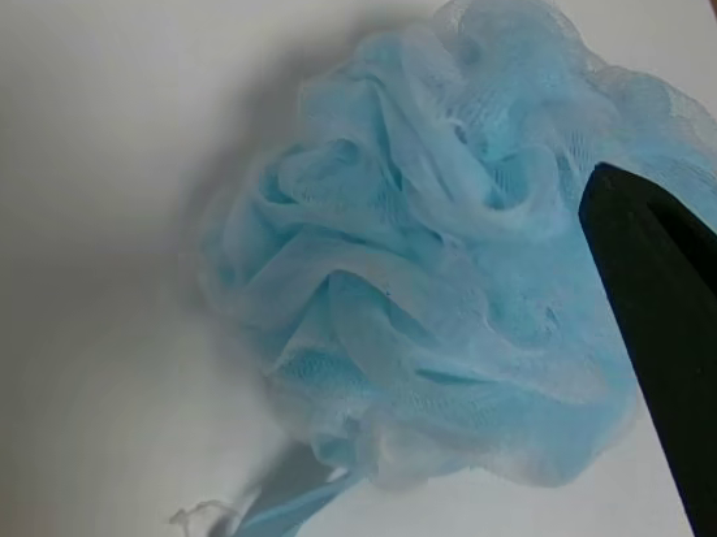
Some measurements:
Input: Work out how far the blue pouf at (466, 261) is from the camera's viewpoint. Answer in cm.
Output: Roughly 19.6 cm.
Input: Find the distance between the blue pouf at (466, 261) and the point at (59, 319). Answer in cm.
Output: Roughly 15.9 cm.
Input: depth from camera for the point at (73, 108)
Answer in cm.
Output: Roughly 30.3 cm.
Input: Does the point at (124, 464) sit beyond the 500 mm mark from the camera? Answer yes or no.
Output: No.
